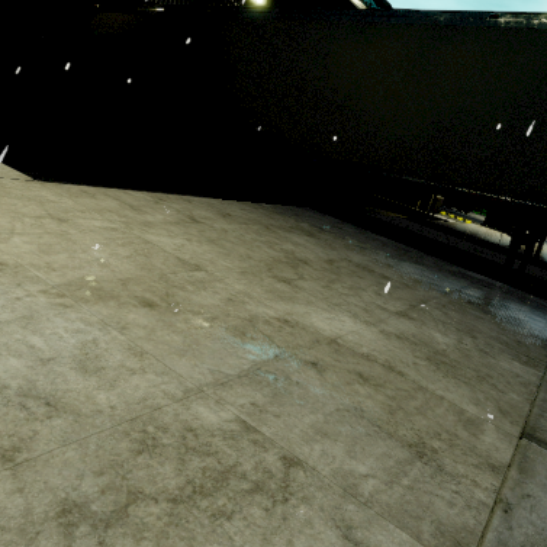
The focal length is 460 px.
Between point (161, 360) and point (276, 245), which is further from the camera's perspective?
point (276, 245)

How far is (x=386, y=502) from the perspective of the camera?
1.70m

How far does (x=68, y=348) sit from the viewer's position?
216cm

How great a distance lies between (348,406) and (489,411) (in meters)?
1.02

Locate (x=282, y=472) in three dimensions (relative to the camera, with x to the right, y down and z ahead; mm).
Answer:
(36, 757, 1721)

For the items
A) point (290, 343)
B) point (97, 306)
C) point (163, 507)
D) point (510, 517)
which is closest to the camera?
point (163, 507)

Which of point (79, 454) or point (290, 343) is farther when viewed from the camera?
point (290, 343)

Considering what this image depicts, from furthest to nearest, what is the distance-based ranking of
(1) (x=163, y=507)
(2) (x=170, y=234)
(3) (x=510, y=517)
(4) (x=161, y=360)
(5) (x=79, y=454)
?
(2) (x=170, y=234), (4) (x=161, y=360), (3) (x=510, y=517), (5) (x=79, y=454), (1) (x=163, y=507)

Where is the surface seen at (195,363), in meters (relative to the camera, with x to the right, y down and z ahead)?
(-0.39, 0.46, 2.33)

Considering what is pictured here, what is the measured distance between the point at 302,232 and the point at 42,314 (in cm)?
457

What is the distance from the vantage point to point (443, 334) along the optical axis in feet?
12.8

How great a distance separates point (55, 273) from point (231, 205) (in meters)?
4.38

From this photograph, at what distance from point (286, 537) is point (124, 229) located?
132 inches

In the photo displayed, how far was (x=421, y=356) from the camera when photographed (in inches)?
129

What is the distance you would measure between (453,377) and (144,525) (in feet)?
7.64

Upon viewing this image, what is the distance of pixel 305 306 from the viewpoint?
11.8 ft

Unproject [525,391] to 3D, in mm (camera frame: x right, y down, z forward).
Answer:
(1811, 847, 3169)

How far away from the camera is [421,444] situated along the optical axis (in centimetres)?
215

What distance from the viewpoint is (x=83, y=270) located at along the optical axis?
3.10 m

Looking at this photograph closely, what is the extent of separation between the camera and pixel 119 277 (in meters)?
3.15

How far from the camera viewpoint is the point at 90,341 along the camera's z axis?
2.27 metres

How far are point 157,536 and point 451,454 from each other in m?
1.44

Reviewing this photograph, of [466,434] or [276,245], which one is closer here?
[466,434]
